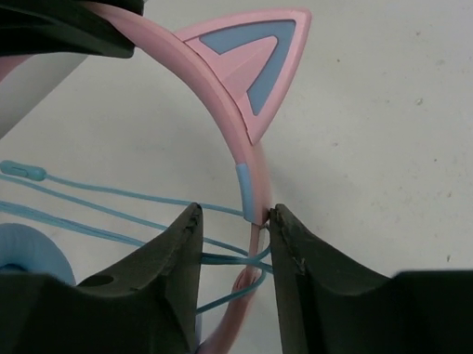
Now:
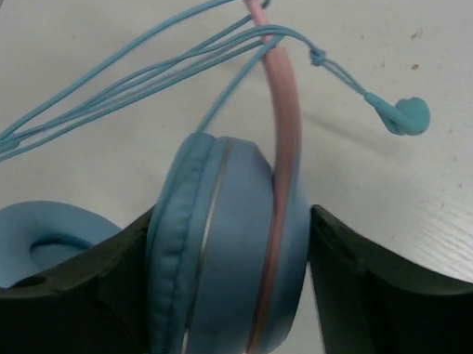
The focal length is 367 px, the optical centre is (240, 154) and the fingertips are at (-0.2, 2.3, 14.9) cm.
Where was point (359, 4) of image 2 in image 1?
[440, 127]
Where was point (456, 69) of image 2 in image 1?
out of view
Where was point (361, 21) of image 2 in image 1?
[437, 144]
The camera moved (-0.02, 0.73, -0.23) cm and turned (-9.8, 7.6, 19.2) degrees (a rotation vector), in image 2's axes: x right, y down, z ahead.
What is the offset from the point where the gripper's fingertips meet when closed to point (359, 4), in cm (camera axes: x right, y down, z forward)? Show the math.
In image 1: (440, 127)
Lens distortion: small
Corrected for the turn = (440, 127) rotated by (9.8, -7.6, -19.2) degrees = (359, 11)
Shift in y = 11 - 4 = 7 px, too small to triangulate
Depth: about 31.9 cm
Right of the camera: about 10.4 cm
Down from the camera: about -13.2 cm
Offset = (right, down, depth) - fingertips = (10.4, -13.2, 31.9) - (-0.2, 2.3, 14.9) = (10.6, -15.5, 17.0) cm
If I closed now, would that point be between the fingertips? no
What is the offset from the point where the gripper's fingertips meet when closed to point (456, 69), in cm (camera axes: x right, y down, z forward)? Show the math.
In image 1: out of view, so can't triangulate
Depth: about 27.9 cm
Right of the camera: about 16.7 cm
Down from the camera: about -6.6 cm
Offset = (right, down, depth) - fingertips = (16.7, -6.6, 27.9) - (-0.2, 2.3, 14.9) = (16.9, -8.9, 13.0) cm
If I closed now, would that point be between the fingertips? no
